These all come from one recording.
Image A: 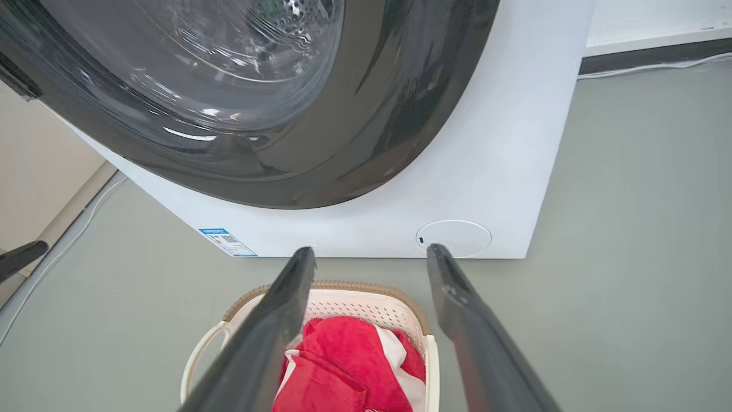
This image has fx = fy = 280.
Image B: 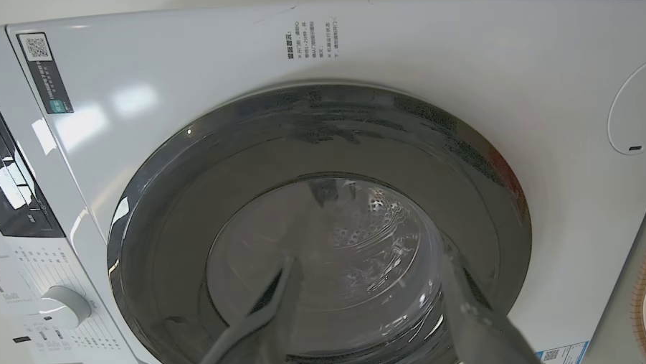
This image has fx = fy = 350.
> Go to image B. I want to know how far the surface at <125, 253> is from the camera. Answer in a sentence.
The camera is separated from the surface at <125, 253> by 35.1cm.
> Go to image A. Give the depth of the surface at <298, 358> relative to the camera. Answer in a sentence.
Seen from the camera, the surface at <298, 358> lies at a depth of 34.2cm.
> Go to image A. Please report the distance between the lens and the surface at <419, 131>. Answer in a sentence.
The distance from the camera to the surface at <419, 131> is 20.9cm.
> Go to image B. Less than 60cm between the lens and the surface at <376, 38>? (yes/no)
Yes
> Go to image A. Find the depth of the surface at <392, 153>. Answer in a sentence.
Measured from the camera, the surface at <392, 153> is 23.1cm away.
